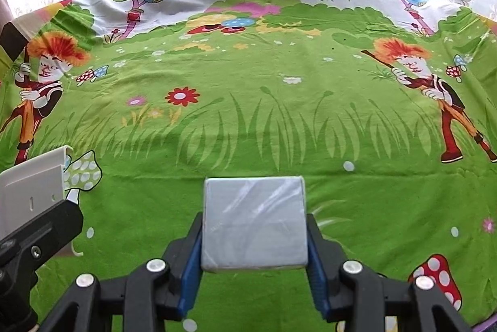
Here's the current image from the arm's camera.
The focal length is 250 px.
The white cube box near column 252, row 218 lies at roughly 98 millimetres from the camera.
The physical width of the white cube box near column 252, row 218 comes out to 42 millimetres.
